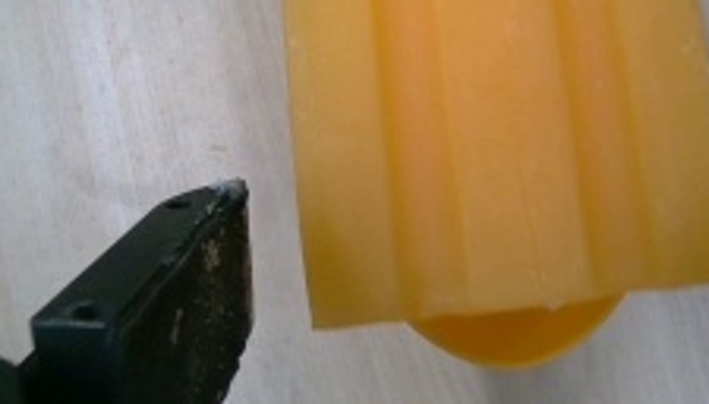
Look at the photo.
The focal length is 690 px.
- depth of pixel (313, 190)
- 11.4 cm.
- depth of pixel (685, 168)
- 10.5 cm.
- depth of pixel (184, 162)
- 20.5 cm.
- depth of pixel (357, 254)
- 11.2 cm.
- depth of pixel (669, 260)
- 10.4 cm.
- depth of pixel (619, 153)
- 10.7 cm.
